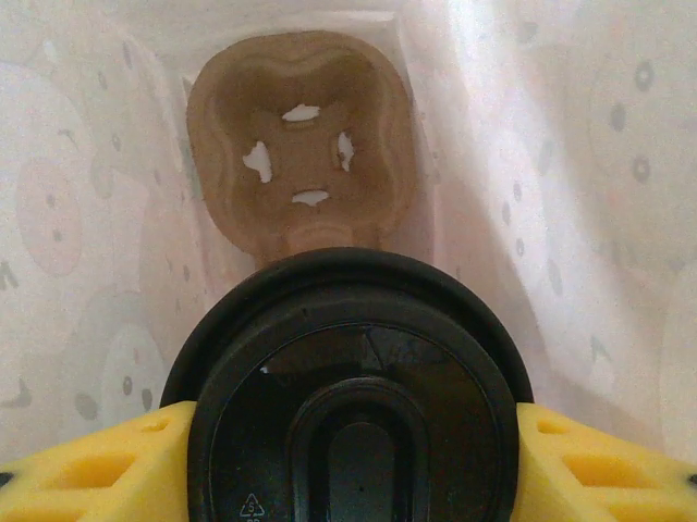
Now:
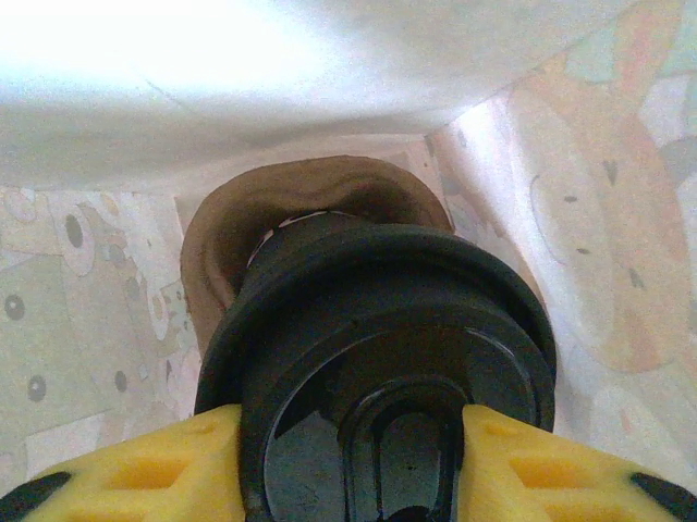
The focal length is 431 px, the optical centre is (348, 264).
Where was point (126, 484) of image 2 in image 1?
on the gripper
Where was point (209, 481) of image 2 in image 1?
on the gripper
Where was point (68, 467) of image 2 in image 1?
on the gripper
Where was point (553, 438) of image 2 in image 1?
on the gripper
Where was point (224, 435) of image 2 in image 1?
on the gripper
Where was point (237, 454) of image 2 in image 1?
on the gripper
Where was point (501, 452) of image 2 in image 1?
on the gripper
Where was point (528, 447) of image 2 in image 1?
on the gripper
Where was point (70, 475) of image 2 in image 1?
on the gripper
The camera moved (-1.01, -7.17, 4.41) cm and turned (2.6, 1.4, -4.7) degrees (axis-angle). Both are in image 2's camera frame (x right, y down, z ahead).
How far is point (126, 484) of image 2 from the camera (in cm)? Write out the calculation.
Same point in image 1: it moves with the camera, so can't triangulate
Estimated depth ≈ 6.8 cm
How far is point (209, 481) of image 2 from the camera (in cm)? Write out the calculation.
Same point in image 1: it moves with the camera, so can't triangulate
Estimated depth ≈ 6.5 cm
